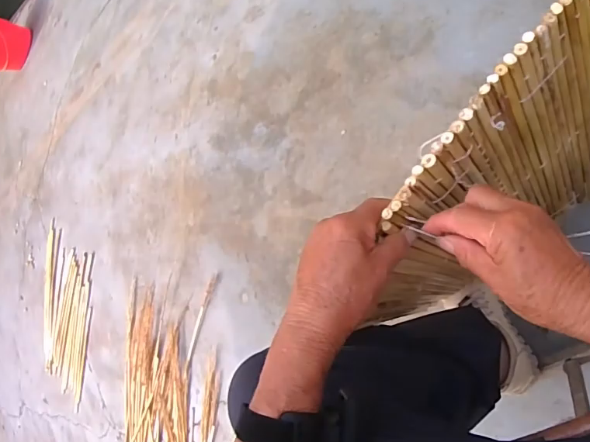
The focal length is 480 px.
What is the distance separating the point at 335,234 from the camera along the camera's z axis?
32.4 cm

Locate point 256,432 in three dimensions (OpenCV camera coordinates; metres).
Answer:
(-0.031, 0.131, 0.284)

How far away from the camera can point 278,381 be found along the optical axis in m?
0.294

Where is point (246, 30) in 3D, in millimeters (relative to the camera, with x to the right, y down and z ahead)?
(-127, -407, 982)

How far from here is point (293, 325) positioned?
1.026ft

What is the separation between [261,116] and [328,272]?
2.249 feet

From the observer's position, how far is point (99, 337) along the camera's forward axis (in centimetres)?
142.8

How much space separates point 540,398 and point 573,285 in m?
0.514

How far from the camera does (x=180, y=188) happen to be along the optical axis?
3.630 ft

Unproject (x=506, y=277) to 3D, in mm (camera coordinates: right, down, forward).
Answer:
(128, 34, 270)

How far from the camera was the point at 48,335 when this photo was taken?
1.716m

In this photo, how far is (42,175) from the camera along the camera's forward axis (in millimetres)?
1657

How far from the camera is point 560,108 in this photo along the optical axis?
370mm

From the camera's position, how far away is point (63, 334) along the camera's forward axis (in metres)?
1.625
